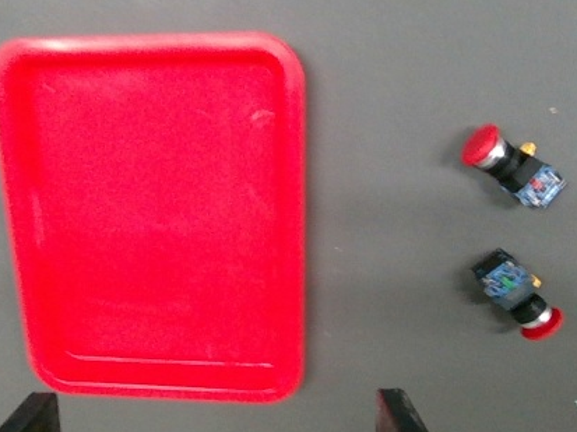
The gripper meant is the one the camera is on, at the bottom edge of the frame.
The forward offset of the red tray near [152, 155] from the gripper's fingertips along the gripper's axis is 33.0 centimetres.
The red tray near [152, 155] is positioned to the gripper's left.
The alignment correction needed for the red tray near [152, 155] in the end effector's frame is 8.1 centimetres to the left and 9.2 centimetres up.
